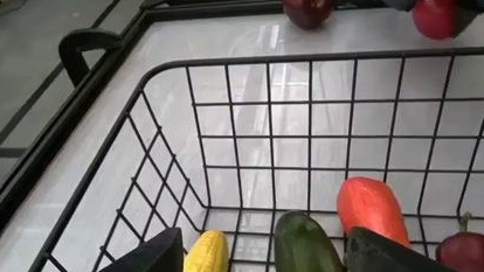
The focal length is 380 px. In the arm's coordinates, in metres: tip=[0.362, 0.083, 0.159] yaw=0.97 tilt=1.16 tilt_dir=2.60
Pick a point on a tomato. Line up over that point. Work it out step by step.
Tomato: at (435, 12)
Where the gripper would land: below the image
Gap right in the image ≈ 0.189 m
Gap up in the image ≈ 0.329 m
Image right, in the arm's axes = (cos(yaw), sin(yaw)) = (cos(0.97), sin(0.97)) = (0.565, 0.825)
Image up, in the arm's axes = (-sin(yaw), cos(yaw)) = (-0.825, 0.565)
Move = gap right × image right + gap up × image up = 0.189 × (0.565, 0.825) + 0.329 × (-0.825, 0.565) = (-0.165, 0.342) m
Goal = tip + move = (0.362, 0.083) + (-0.165, 0.342) = (0.197, 0.425) m
Length of the move = √((-0.165)² + 0.342²) = 0.380 m
Lined up already (within 0.02 m)? 0.380 ≥ 0.02, so no
